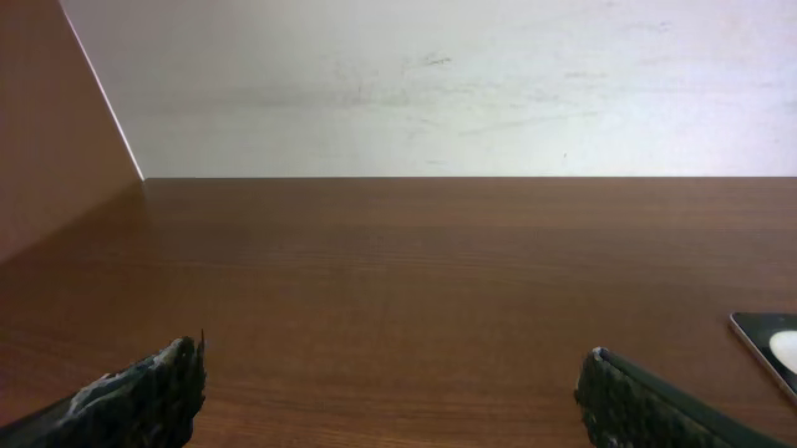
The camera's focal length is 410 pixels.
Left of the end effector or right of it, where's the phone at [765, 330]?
right
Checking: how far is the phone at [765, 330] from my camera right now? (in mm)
315
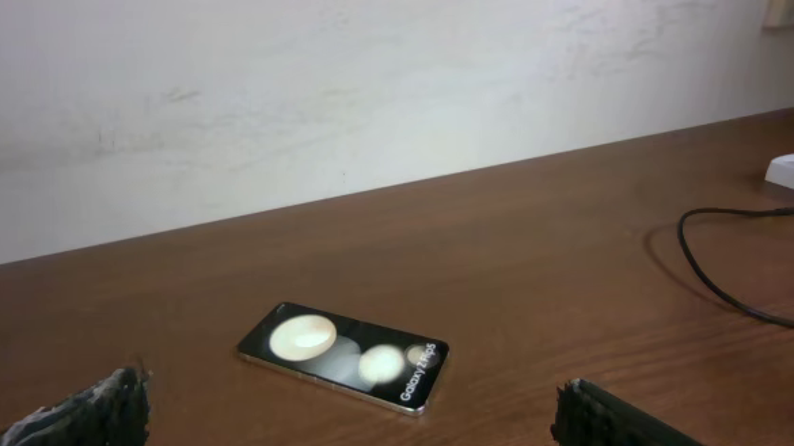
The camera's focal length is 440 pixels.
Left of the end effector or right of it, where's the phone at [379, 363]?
right
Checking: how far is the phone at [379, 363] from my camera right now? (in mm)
334
